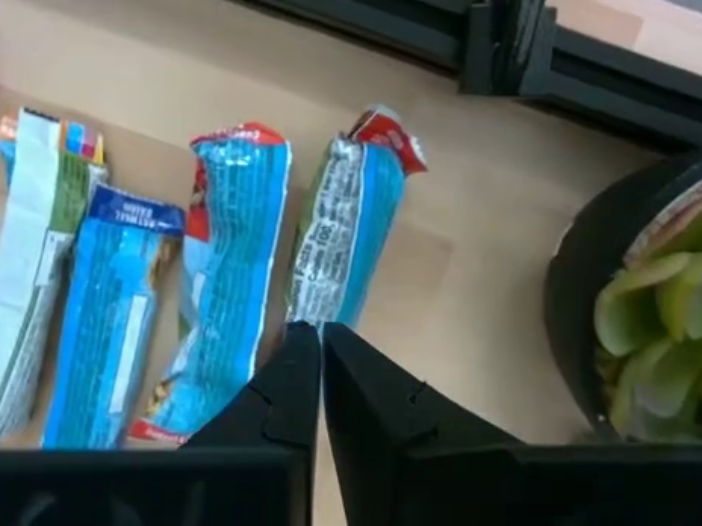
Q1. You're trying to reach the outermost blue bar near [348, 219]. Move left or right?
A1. Right.

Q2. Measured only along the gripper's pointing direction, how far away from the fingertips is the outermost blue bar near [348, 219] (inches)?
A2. 2.1 inches.

